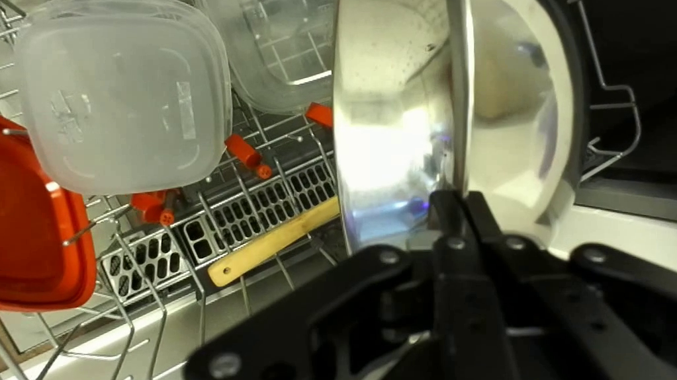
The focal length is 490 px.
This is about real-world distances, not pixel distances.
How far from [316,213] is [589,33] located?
0.312m

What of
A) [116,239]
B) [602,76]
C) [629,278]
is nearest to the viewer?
[629,278]

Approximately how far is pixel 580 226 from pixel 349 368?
444 mm

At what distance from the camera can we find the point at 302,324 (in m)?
0.097

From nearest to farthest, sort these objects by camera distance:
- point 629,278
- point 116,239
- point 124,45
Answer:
1. point 629,278
2. point 124,45
3. point 116,239

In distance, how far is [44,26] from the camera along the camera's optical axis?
34.8 centimetres

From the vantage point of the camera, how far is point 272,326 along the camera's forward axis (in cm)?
9.7

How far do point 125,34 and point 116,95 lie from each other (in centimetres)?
4.7

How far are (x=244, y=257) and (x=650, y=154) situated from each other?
394 millimetres

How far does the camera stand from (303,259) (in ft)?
1.608

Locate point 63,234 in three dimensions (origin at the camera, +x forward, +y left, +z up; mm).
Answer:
(463, 250, -41)

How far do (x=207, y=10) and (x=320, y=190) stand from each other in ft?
0.679

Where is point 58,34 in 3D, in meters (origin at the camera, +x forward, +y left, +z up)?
(0.350, 0.193, 0.109)

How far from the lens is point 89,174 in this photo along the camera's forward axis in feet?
1.308

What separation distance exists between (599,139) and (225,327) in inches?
15.38

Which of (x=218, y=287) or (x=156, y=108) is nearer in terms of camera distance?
(x=156, y=108)

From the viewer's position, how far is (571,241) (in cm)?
50.5

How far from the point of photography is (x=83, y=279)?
0.459 m

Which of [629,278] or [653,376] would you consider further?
[629,278]

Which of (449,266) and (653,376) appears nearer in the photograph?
(653,376)

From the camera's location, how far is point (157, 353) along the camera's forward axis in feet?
1.467

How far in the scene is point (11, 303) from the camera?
369mm

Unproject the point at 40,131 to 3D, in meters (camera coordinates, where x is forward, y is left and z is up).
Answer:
(0.378, 0.221, 0.044)
